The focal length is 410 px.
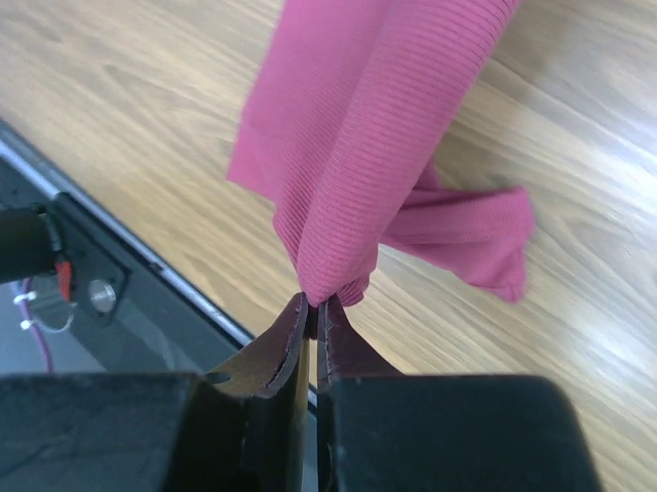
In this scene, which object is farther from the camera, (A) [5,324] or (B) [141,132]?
(A) [5,324]

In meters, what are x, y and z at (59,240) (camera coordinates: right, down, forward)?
(-0.240, -0.008, 0.355)

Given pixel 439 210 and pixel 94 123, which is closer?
pixel 439 210

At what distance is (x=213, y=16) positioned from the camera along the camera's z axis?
10.15 inches

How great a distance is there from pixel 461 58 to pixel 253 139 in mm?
158

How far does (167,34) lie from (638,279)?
0.316 metres

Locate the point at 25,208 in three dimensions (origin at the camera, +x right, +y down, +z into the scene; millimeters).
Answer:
(-265, -35, 347)

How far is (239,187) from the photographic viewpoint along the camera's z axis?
280 millimetres

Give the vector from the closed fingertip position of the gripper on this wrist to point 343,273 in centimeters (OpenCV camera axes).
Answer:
(0.9, -1.1, -1.5)

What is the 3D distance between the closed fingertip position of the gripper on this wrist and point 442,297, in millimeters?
111

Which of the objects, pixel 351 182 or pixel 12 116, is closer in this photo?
pixel 351 182

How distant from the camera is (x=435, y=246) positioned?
221 millimetres

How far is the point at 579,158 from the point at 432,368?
14.1cm

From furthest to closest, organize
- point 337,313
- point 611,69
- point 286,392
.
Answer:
point 611,69 > point 337,313 > point 286,392

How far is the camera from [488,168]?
207 mm

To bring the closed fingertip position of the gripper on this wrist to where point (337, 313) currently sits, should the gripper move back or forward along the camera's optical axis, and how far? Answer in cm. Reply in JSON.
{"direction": "back", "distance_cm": 3.0}

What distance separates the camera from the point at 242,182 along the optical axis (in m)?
0.272

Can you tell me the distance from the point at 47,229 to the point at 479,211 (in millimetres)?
351

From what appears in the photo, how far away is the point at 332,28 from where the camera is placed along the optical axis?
0.219 meters

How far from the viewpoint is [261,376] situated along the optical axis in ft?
0.244

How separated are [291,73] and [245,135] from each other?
49mm

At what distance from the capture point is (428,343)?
245mm

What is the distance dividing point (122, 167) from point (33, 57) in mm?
131

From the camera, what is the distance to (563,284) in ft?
0.671

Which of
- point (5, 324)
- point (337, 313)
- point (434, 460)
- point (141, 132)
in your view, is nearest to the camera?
point (434, 460)

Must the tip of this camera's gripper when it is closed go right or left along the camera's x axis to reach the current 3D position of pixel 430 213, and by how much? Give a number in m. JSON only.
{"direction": "right", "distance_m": 0.058}

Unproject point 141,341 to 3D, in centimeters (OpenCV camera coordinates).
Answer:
(-16.7, 8.2, 35.6)
